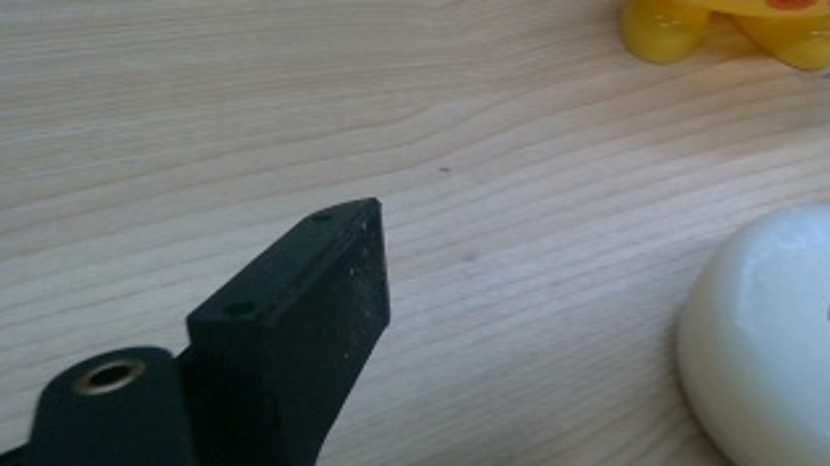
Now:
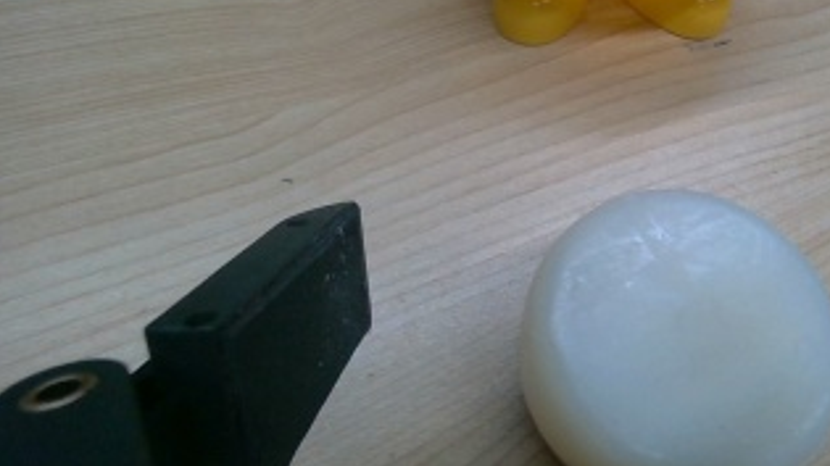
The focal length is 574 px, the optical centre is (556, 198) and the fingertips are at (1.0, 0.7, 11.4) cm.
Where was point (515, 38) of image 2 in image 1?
[642, 55]
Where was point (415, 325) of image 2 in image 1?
[568, 313]
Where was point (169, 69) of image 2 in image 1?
[331, 59]
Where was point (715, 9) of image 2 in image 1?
[827, 43]
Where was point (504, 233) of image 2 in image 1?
[645, 234]
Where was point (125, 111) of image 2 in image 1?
[292, 94]
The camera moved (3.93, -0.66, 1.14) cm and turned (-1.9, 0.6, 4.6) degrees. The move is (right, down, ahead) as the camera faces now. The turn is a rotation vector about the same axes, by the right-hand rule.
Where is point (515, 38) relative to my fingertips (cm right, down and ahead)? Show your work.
In image 1: (642, 55)
Lens distortion: small
Corrected for the turn = (642, 55) rotated by (1.9, -0.6, -4.6) degrees = (624, 29)
Parallax in x = 624 - 515 = 109 px
Pixels from centre = 624 - 556 = 68 px
Depth = (focal length × move right - pixels from centre × move ahead) / parallax = (574 × 3.93 - 68 × 1.14) / 109 = (2255.82 - 77.52) / 109 = 2178.3 / 109 = 20.0 cm
Right of the camera = (x - centre x) × depth / focal length = (515 - 556) × 20.0 / 574 = -1.4 cm
Down from the camera = (y - centre y) × depth / focal length = (38 - 198) × 20.0 / 574 = -5.6 cm
From the fingertips = (right, down, depth) - fingertips = (-1.4, -5.6, 20.0) - (1.0, 0.7, 11.4) = (-2.4, -6.3, 8.6) cm
Between the fingers? no
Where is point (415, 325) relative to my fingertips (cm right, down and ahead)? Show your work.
In image 1: (568, 313)
Lens distortion: small
Corrected for the turn = (568, 313) rotated by (1.9, -0.6, -4.6) degrees = (570, 292)
Parallax in x = 570 - 415 = 155 px
Pixels from centre = 570 - 556 = 14 px
Depth = (focal length × move right - pixels from centre × move ahead) / parallax = (574 × 3.93 - 14 × 1.14) / 155 = (2255.82 - 15.96) / 155 = 2239.86 / 155 = 14.5 cm
Right of the camera = (x - centre x) × depth / focal length = (415 - 556) × 14.5 / 574 = -3.6 cm
Down from the camera = (y - centre y) × depth / focal length = (325 - 198) × 14.5 / 574 = 3.2 cm
From the fingertips = (right, down, depth) - fingertips = (-3.6, 3.2, 14.5) - (1.0, 0.7, 11.4) = (-4.6, 2.5, 3.1) cm
Between the fingers? no
